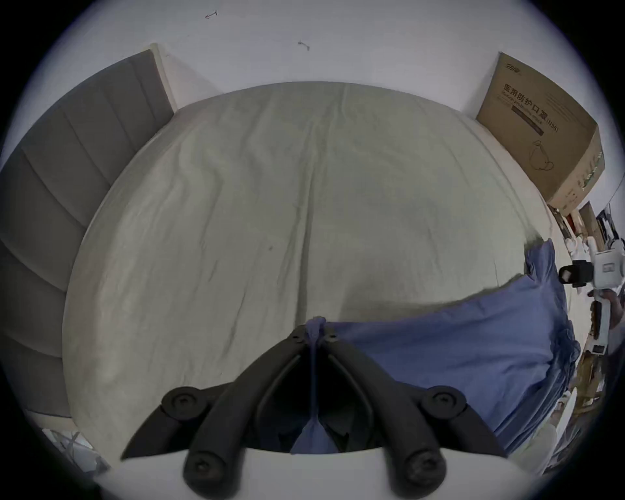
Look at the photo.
Estimate how far from the lens pixel [185, 316] is. In cm, please.
15.5 cm
Estimate the depth separation of pixel [408, 194] relative to pixel [403, 340]. In cm, please.
8.1 cm
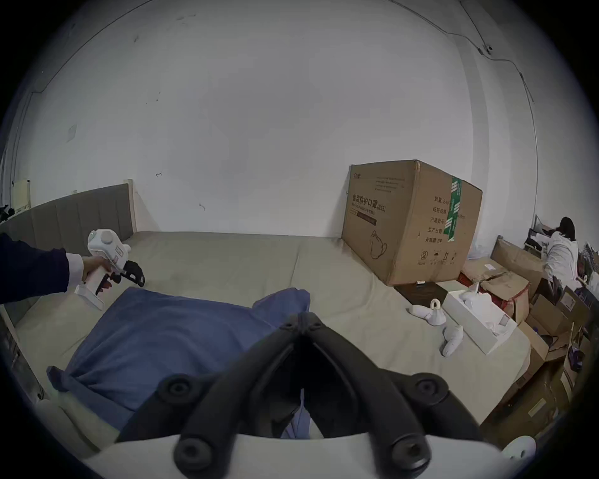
Estimate how far from the lens pixel [168, 206] is. In cm, please.
98.2 cm
Estimate the depth separation of pixel [269, 174] relative to pixel [346, 330]. In cm, please.
61.0 cm
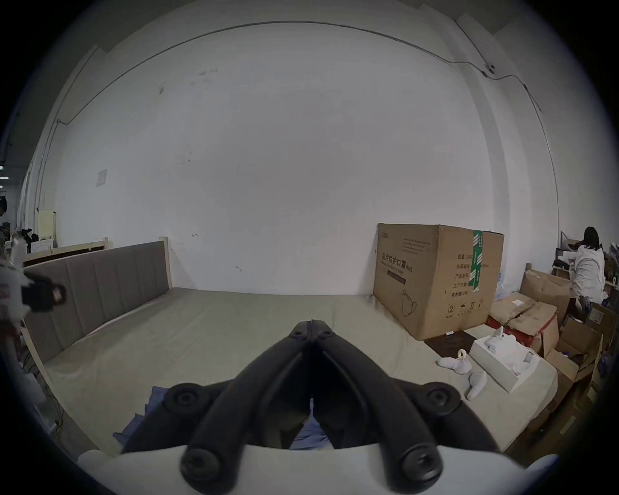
Estimate how far from the lens pixel [215, 289] is. In cm, please.
117.6 cm
